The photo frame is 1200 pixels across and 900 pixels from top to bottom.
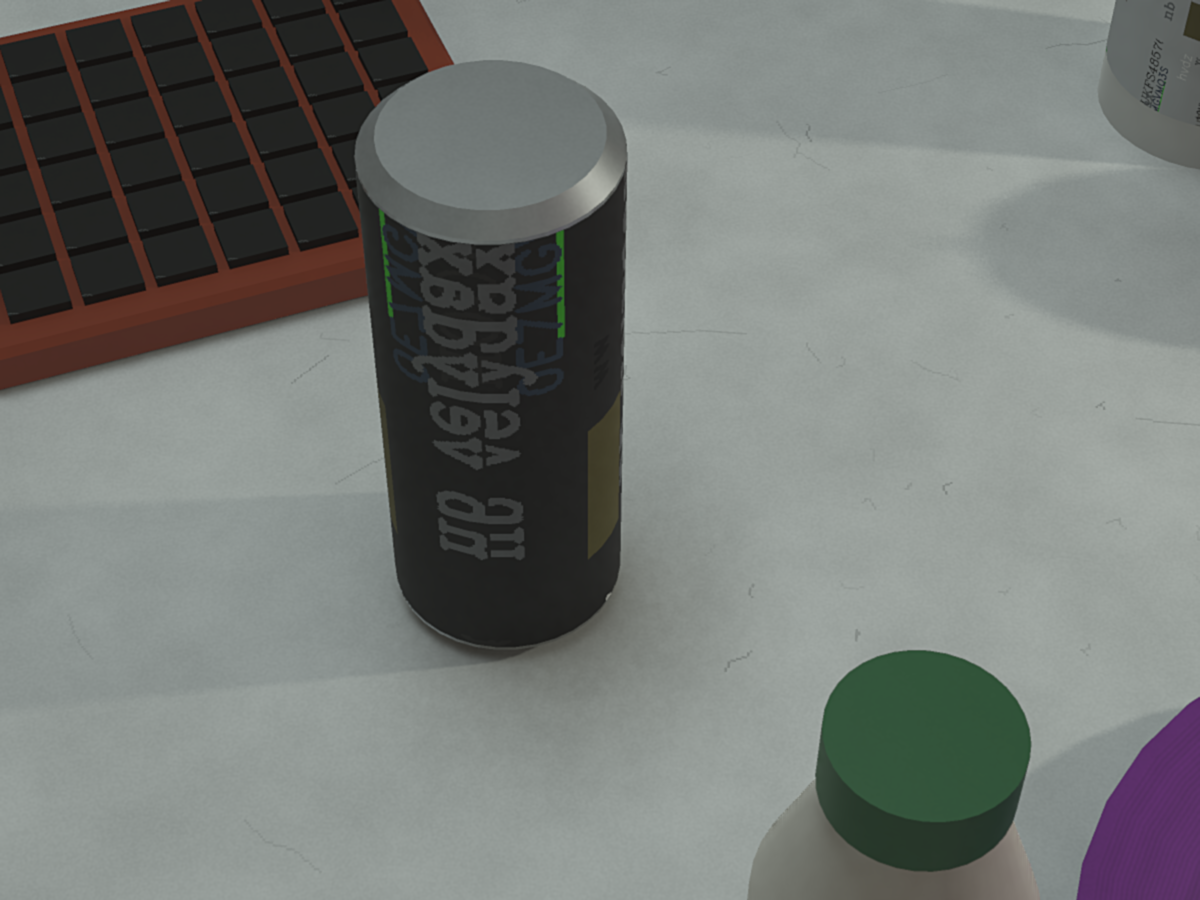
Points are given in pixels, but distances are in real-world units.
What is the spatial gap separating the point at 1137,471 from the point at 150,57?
297 mm

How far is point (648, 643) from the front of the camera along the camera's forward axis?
1.701 ft

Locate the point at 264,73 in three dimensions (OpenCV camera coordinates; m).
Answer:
(-0.094, -0.106, 0.632)

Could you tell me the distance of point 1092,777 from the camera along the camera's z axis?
49.4 centimetres

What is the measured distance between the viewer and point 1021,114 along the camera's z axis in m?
0.65

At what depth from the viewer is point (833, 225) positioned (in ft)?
2.02

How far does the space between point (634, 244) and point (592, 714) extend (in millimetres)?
156

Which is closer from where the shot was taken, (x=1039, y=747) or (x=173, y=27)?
(x=1039, y=747)

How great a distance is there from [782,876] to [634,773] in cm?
15.1

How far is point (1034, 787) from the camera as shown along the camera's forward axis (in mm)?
492

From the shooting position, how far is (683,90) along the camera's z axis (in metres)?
0.65

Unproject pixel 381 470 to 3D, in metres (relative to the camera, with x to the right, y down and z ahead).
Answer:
(-0.054, 0.005, 0.554)

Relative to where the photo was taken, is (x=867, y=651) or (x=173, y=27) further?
(x=173, y=27)

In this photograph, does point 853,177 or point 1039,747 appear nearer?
point 1039,747

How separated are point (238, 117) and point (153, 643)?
17.3cm

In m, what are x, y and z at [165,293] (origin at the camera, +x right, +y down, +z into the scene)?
(-0.112, -0.040, 0.576)

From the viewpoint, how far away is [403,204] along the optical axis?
0.42m

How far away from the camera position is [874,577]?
1.745 ft

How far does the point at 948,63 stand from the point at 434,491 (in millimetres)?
263

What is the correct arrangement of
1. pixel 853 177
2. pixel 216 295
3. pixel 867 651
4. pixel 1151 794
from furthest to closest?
1. pixel 853 177
2. pixel 216 295
3. pixel 867 651
4. pixel 1151 794

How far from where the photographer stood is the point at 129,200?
59.5cm

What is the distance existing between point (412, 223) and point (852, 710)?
145 mm

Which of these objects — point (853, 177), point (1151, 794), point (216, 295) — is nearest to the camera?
point (1151, 794)
